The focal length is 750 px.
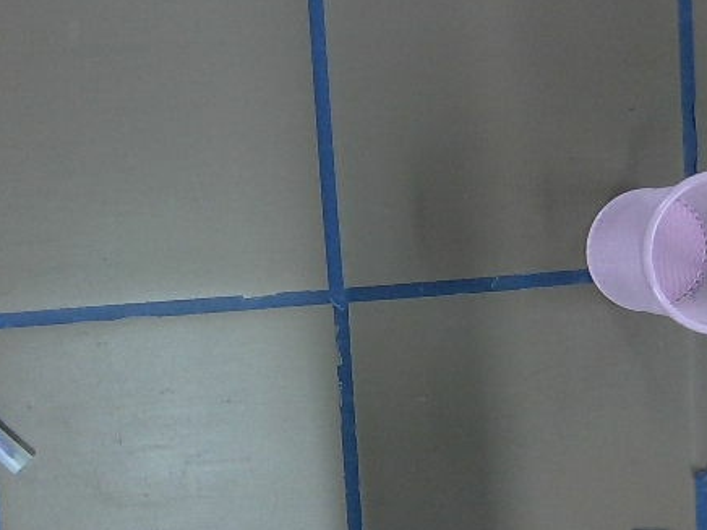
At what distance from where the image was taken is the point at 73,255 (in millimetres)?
491

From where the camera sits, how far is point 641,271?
0.422 m

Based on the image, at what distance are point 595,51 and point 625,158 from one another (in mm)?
74

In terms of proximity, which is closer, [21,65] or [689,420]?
[21,65]

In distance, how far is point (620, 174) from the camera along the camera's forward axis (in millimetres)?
510

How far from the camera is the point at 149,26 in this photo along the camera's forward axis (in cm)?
48.9

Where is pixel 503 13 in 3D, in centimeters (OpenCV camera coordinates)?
(9.9, -16.6, 50.2)

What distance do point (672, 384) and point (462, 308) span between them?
6.04 inches

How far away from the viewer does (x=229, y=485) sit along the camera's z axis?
502 millimetres

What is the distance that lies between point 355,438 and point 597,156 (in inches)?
9.81

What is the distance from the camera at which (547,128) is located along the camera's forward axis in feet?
1.661

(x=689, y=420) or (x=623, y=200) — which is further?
(x=689, y=420)

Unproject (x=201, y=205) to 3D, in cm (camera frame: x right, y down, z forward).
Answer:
(-10.0, -4.0, 49.5)

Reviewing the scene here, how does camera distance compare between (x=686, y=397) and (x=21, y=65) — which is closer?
(x=21, y=65)

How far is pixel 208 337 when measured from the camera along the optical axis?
1.632 feet

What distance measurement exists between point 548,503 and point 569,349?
107 millimetres

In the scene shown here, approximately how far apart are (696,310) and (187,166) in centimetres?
33.3

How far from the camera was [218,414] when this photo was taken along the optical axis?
50.0cm

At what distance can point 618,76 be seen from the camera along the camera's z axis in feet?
1.667

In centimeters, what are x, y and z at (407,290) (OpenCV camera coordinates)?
(3.6, 1.7, 50.5)

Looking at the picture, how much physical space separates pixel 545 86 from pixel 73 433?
1.278 feet
